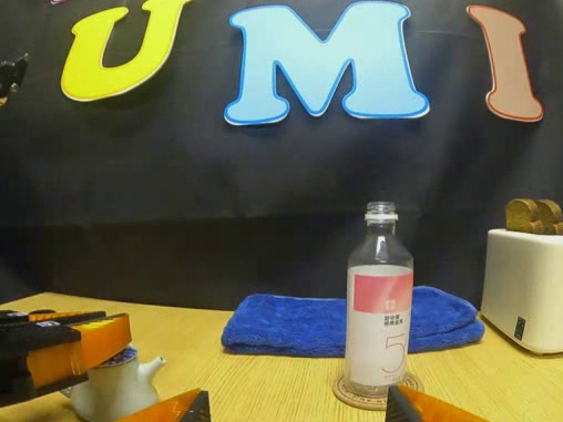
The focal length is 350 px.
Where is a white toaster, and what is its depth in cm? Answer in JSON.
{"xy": [549, 290], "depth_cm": 31.4}
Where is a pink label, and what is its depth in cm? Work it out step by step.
Location: (378, 300)
Opposite edges: (352, 294), (411, 292)
Span in pixels = √((411 − 352)² + (294 − 292)²) = 59 px
Actual span ≈ 4.8 cm
Distance = focal length × actual span / span in pixels = 350 × 4.8 / 59 = 28.5 cm
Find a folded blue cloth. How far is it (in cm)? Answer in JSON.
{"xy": [314, 323], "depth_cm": 43.4}
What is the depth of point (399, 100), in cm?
52.7
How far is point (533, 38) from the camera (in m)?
0.51
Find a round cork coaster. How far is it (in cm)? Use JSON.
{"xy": [362, 401], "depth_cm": 27.9}
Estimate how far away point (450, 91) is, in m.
0.52
